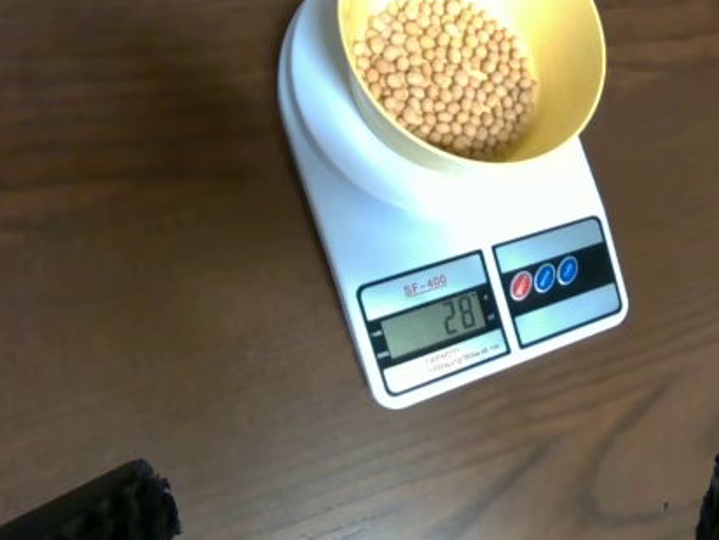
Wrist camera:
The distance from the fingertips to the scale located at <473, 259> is 200 millimeters.
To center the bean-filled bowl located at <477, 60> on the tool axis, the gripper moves 18 millimeters right and 57 millimeters up.
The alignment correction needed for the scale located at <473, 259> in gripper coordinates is 17 millimeters right and 35 millimeters down.
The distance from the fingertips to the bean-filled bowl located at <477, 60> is 235 millimeters.
